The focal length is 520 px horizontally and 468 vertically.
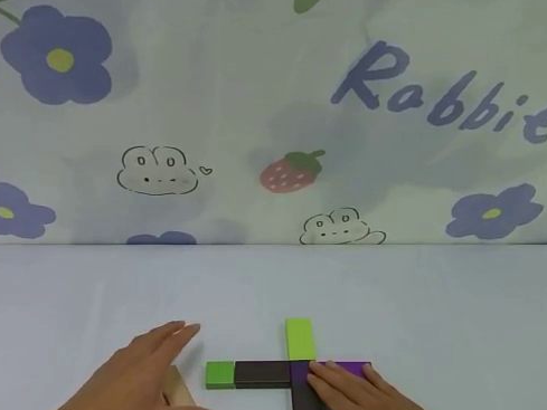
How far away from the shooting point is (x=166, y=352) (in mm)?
514

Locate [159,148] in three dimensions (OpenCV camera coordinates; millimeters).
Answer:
(-126, -69, 579)

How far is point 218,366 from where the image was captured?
56.2 cm

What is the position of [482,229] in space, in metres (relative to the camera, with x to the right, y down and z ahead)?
(0.283, 0.037, 0.714)

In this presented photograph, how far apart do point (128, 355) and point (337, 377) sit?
0.214m

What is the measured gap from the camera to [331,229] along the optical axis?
0.703 metres

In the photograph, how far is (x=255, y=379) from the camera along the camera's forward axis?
1.811ft

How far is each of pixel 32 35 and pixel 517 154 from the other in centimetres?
52.3

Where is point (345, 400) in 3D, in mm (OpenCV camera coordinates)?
(70, 213, 501)

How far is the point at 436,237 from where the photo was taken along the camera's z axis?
725mm

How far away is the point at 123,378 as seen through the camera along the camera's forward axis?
46.4 centimetres

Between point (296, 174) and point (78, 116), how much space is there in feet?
0.815

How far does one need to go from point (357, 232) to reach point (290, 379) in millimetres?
252

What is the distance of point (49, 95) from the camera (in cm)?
51.8

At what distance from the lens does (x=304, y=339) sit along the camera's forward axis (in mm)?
590

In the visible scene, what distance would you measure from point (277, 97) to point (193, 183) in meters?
0.165

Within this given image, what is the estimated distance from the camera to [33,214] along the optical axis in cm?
67.0
